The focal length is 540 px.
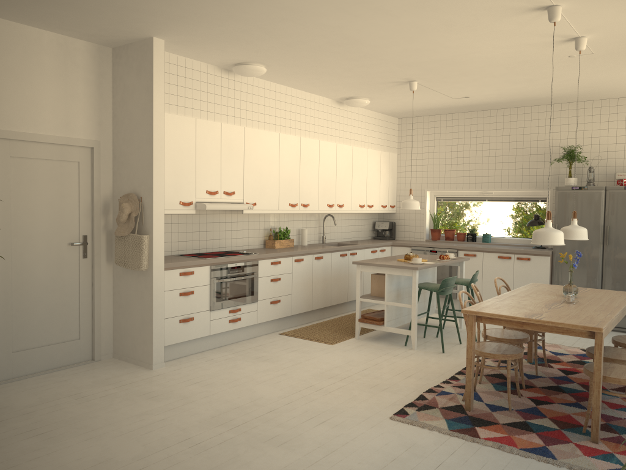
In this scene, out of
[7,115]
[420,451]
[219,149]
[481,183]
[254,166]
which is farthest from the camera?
[481,183]

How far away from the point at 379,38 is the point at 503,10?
1074 mm

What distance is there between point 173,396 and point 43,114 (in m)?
2.57

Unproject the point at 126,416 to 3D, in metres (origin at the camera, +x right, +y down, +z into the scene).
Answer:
(-1.29, 1.28, 3.75)

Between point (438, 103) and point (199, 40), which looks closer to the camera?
point (199, 40)

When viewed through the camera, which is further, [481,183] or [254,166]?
[481,183]

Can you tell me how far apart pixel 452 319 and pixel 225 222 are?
3247 millimetres

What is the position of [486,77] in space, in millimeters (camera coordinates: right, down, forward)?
(1901, -1677, 5925)

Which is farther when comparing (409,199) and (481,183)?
(481,183)

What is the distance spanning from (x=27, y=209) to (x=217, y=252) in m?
2.04

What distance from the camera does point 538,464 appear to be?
3.14 meters

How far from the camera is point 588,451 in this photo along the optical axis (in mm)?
3298

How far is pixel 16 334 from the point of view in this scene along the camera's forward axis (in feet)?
14.7

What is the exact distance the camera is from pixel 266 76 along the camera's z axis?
237 inches

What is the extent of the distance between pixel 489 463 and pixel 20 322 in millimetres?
3751

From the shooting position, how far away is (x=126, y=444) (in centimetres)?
332

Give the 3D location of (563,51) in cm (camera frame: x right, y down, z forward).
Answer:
(227, -162, 491)

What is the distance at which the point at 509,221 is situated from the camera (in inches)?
313

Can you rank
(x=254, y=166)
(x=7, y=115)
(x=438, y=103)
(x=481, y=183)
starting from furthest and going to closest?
(x=481, y=183)
(x=438, y=103)
(x=254, y=166)
(x=7, y=115)

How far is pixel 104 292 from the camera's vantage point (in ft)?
16.6

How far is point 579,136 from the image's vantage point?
7198mm

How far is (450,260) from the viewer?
20.5ft

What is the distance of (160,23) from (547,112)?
5.41 m
